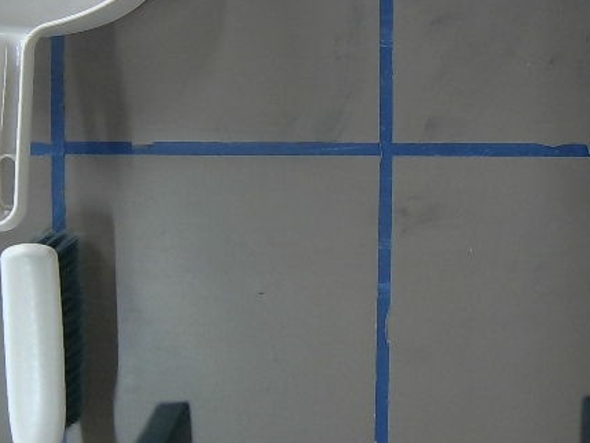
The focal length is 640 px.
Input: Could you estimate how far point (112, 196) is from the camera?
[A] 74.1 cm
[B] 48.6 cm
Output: B
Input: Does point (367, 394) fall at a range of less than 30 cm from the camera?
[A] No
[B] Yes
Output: A
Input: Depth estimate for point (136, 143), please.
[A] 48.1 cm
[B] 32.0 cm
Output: A
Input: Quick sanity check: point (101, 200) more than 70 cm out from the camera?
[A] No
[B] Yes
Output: A
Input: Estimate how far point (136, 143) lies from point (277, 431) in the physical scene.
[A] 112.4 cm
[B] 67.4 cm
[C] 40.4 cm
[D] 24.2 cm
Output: D
